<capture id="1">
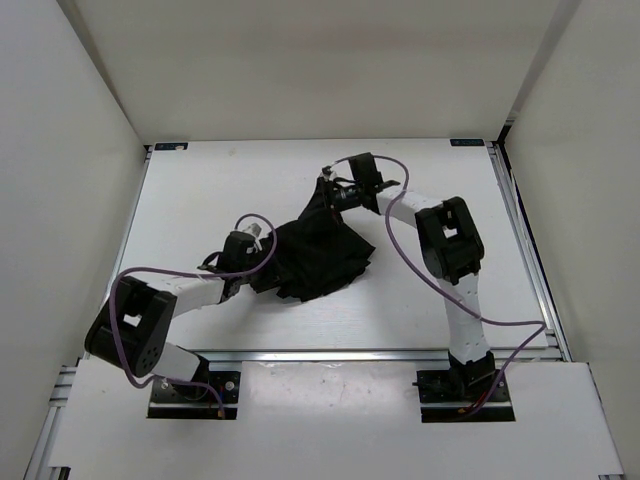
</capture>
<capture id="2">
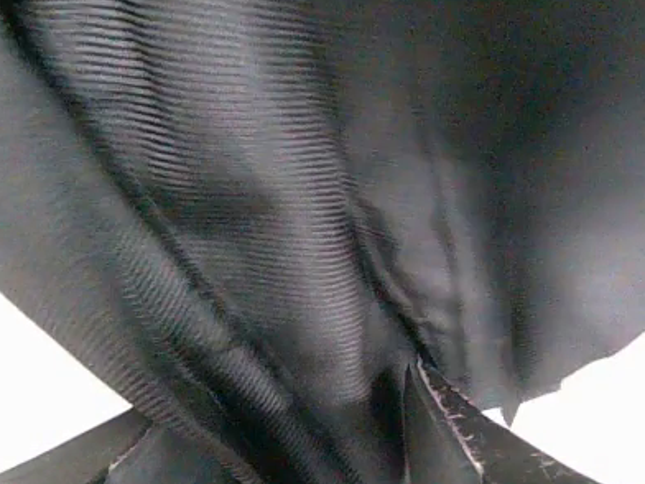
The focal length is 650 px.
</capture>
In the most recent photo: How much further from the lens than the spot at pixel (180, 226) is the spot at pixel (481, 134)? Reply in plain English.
3.4 centimeters.
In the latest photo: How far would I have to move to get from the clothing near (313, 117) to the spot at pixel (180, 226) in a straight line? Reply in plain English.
Roughly 3.1 centimeters.
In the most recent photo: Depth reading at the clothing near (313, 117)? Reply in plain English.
Depth: 12.0 centimeters.
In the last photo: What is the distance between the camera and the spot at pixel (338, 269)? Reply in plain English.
It's roughly 12.8 centimeters from the lens.
